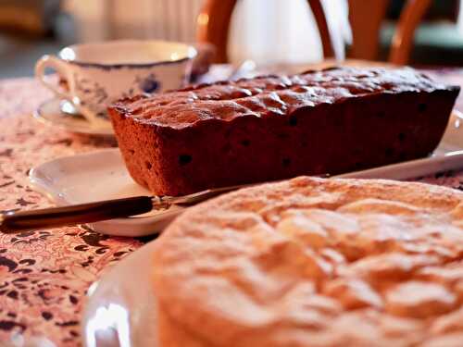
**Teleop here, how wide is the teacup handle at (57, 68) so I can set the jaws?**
24 mm

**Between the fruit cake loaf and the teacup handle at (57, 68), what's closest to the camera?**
the fruit cake loaf

